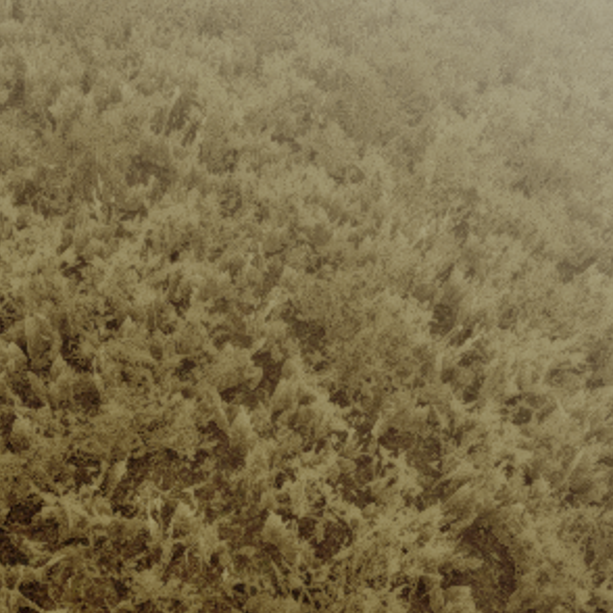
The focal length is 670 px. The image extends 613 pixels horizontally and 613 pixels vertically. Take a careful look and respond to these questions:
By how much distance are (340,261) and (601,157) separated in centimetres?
364

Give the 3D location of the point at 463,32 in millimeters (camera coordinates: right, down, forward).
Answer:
(1915, -3335, 8727)

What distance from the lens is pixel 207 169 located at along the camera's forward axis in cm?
606

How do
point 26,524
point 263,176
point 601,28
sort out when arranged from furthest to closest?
1. point 601,28
2. point 263,176
3. point 26,524

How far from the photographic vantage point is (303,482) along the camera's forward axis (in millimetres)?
3751

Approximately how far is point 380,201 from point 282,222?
874 millimetres

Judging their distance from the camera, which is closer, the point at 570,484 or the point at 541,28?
the point at 570,484

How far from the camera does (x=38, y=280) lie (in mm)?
4065

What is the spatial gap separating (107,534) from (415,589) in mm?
1811

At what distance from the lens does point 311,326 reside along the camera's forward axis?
5.13 meters

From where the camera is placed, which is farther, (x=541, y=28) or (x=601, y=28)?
(x=601, y=28)

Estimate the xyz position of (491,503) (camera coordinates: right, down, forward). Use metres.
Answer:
(1.15, 1.25, 4.16)

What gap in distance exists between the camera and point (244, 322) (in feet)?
16.3

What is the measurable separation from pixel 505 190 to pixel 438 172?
902 millimetres

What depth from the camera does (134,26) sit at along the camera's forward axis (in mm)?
6860

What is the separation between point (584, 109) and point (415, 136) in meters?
2.80

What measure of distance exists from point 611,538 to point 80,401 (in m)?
3.48

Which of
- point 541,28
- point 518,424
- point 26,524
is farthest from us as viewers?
point 541,28

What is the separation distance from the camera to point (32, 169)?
17.0ft

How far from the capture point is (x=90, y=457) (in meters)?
3.75

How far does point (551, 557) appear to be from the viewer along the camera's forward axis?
12.1 ft

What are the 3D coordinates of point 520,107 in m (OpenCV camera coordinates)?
(2.21, -2.04, 7.35)
